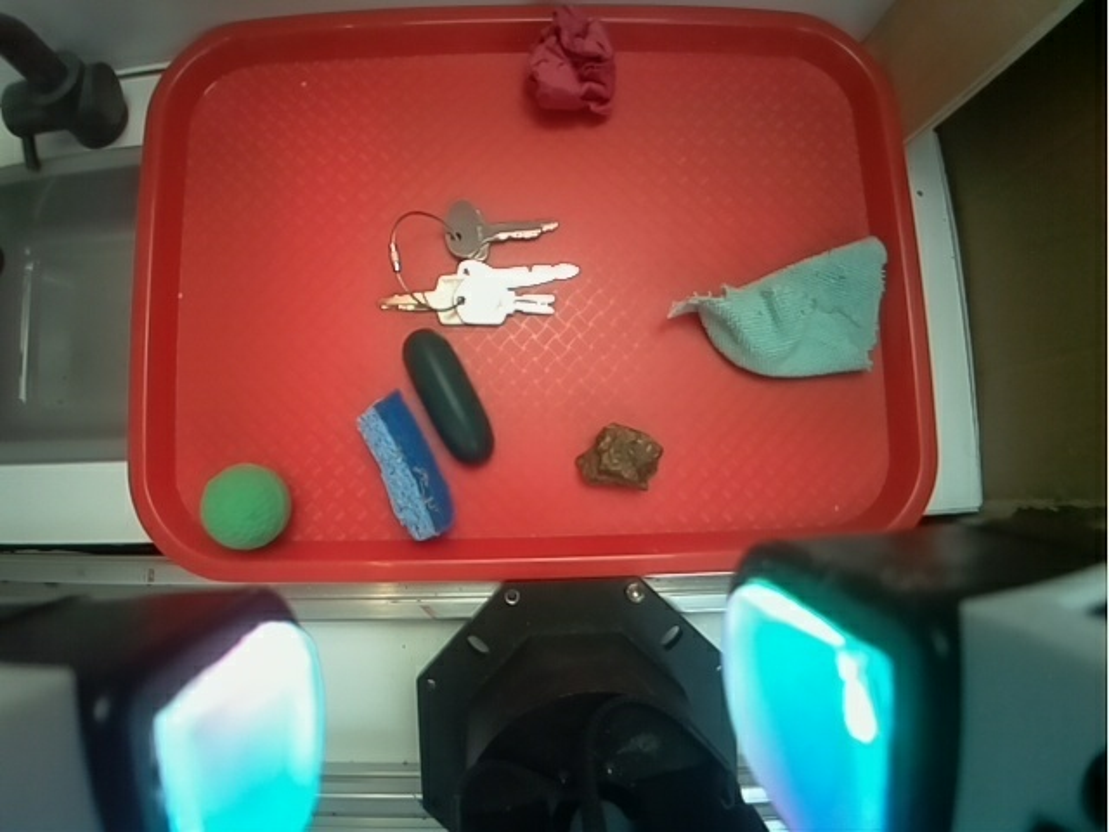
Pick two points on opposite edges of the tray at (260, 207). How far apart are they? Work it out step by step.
Actual size ≈ 42.7 cm
Opposite edges: (134, 298), (920, 289)
Size in the image = √((920 − 134)² + (298 − 289)²) = 786 px
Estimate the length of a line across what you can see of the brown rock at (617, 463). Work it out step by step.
Actual size ≈ 3.2 cm
Opposite edges: (612, 486), (626, 428)
Size in the image = √((626 − 612)² + (486 − 428)²) = 60 px
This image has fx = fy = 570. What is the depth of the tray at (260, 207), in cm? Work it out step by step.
Depth = focal length × actual size ÷ size in the image = 570 × 42.7 ÷ 786 = 31.0 cm
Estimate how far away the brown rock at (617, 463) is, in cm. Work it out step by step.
Depth = focal length × actual size ÷ size in the image = 570 × 3.2 ÷ 60 = 30.4 cm
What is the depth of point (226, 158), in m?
0.318
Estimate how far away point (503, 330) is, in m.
0.313
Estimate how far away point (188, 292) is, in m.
0.313
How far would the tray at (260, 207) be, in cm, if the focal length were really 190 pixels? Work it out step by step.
Depth = focal length × actual size ÷ size in the image = 190 × 42.7 ÷ 786 = 10.3 cm
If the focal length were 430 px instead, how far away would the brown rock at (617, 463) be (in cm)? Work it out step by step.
Depth = focal length × actual size ÷ size in the image = 430 × 3.2 ÷ 60 = 22.9 cm
